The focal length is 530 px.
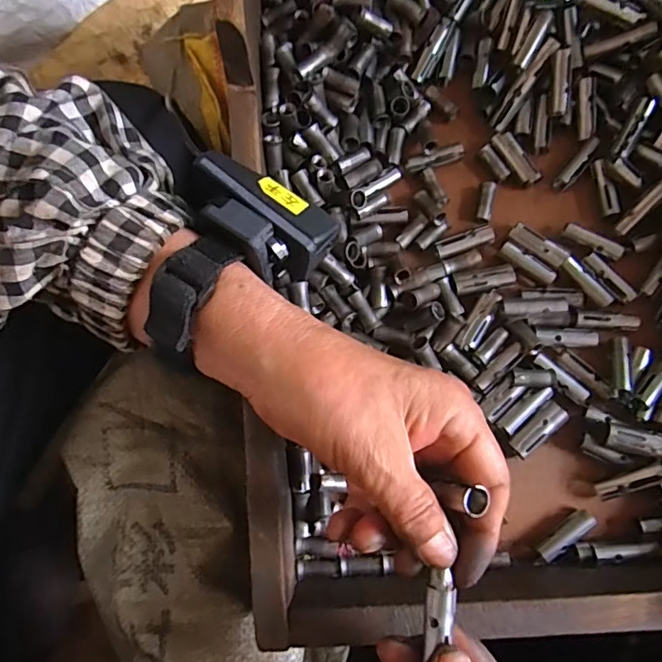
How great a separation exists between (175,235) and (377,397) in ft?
0.374

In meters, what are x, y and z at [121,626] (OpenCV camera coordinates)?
(-0.119, 0.167, 0.303)

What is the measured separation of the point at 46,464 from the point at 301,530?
314 mm

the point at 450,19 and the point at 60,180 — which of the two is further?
the point at 450,19

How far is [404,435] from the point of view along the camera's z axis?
0.696ft

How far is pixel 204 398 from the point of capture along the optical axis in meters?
0.340

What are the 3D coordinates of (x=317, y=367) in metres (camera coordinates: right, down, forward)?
(-0.005, 0.014, 0.207)

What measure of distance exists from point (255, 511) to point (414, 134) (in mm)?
251

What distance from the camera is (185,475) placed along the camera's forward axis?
32.1cm

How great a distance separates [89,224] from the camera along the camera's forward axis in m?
0.225

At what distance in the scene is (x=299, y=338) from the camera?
214 millimetres

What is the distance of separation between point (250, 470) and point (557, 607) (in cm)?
16.2

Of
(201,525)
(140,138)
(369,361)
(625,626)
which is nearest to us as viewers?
(369,361)

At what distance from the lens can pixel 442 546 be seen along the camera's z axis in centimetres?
21.3

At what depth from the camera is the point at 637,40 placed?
328 millimetres

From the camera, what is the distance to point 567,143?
34.8cm

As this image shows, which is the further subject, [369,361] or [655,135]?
[655,135]

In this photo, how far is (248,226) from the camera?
0.764 ft

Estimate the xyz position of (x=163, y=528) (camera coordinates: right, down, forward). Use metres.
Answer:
(-0.101, 0.120, 0.324)

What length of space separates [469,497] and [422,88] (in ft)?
0.872

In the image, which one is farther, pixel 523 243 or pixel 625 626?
pixel 523 243

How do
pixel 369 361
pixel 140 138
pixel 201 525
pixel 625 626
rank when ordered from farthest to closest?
pixel 201 525 > pixel 140 138 > pixel 625 626 > pixel 369 361

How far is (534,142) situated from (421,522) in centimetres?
25.5
